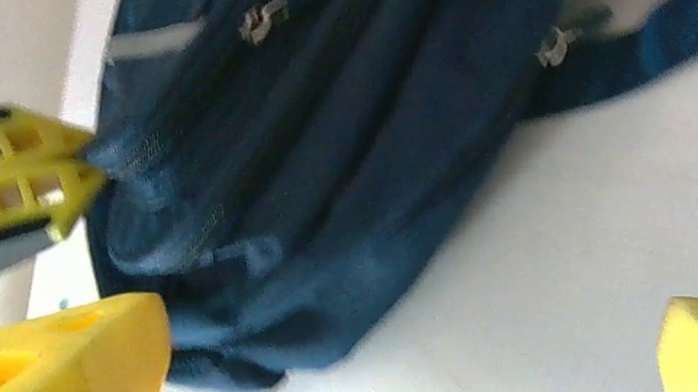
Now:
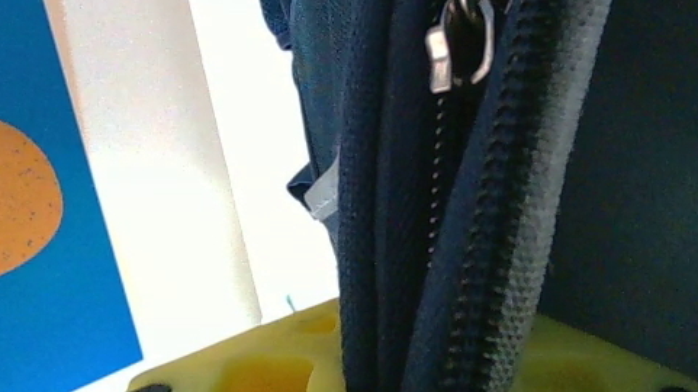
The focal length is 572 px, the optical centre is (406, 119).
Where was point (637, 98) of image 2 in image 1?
[333, 64]
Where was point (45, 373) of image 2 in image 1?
out of view
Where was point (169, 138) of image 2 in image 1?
hidden
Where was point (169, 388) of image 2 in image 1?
on the gripper
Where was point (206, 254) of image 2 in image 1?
out of view
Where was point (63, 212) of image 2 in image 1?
out of view
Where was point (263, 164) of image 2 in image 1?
hidden
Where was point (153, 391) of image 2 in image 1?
on the gripper
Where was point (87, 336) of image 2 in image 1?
out of view
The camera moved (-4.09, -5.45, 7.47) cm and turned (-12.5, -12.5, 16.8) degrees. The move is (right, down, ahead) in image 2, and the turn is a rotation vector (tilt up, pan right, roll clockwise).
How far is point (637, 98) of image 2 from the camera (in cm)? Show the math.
Same point in image 1: (333, 64)
Lens distortion: small
With the camera's turn undone = (333, 64) rotated by (12.5, 12.5, -16.8) degrees = (425, -58)
Disparity in x = 425 - 637 = -212 px
Pixels from centre = 425 - 406 = 19 px
Depth = (focal length · move right - pixels from centre · move ahead) / disparity = (572 · (-4.09) - 19 · 7.47) / (-212) = (-2339.48 - 141.93) / (-212) = -2481.41 / (-212) = 11.7 cm
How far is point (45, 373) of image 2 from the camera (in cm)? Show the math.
Same point in image 1: out of view, so can't triangulate
Depth by eye ≈ 57.4 cm
